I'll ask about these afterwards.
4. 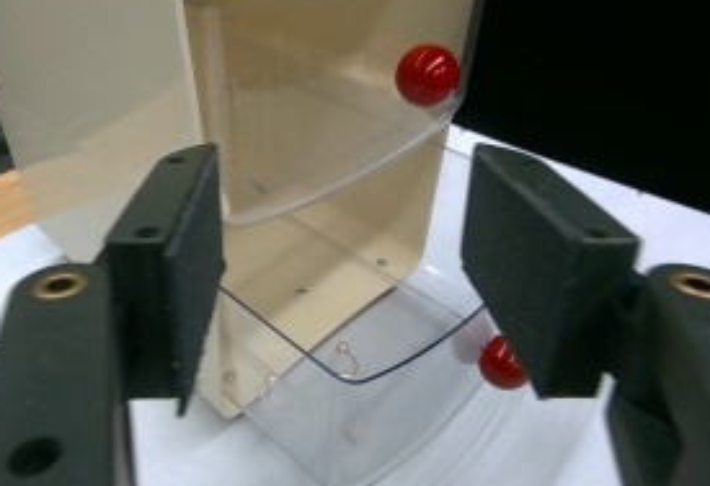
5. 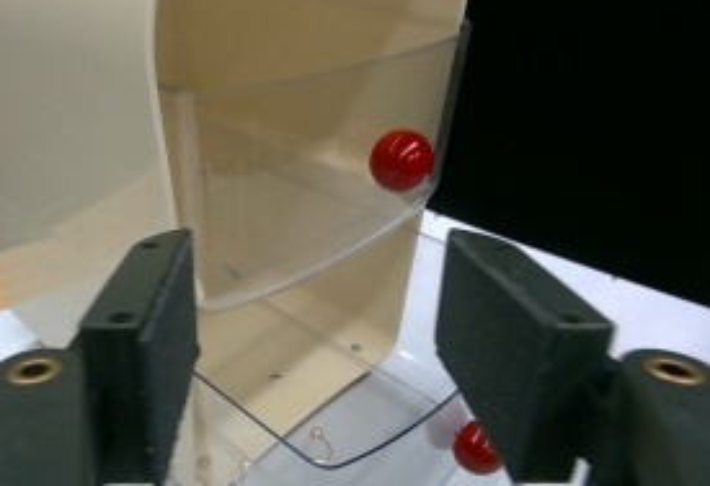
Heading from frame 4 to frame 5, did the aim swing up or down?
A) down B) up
B)
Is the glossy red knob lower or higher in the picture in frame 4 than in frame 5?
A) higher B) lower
A)
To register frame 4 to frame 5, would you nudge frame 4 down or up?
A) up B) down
B)
